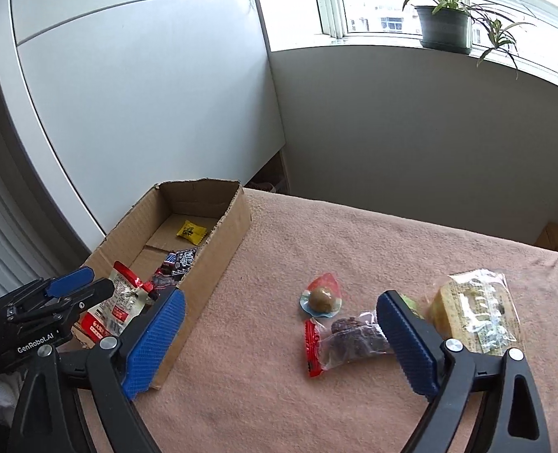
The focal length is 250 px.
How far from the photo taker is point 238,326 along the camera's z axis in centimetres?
23.9

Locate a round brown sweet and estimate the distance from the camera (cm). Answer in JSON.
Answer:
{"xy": [321, 299], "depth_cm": 22.8}

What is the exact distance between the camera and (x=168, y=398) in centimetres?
18.3

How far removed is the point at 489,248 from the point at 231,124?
0.583 metres

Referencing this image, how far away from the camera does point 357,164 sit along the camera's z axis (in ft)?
2.447

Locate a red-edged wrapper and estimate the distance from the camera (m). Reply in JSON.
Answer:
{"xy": [345, 340], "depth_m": 0.185}

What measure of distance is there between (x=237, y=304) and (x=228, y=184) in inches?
6.11

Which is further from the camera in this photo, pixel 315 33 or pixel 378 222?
pixel 315 33

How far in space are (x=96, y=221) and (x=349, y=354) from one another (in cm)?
40.0

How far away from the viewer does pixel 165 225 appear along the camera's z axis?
378 millimetres

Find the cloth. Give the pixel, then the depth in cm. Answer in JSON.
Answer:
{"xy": [360, 240], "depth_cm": 29.0}

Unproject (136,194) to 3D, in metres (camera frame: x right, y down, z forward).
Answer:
(-0.253, -0.055, 0.398)

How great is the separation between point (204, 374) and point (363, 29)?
5.006ft

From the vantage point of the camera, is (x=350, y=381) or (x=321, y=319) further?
(x=321, y=319)

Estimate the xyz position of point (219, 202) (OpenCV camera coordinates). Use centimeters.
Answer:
(-8.4, -3.4, 35.3)

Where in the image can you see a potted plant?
[444, 23]

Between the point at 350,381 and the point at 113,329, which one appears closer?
the point at 350,381

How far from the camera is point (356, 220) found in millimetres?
315

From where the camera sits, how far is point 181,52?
15.35 inches

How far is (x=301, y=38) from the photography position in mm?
744

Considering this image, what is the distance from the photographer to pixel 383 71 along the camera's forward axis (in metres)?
0.520

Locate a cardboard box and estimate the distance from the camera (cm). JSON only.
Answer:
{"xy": [220, 256], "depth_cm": 27.6}
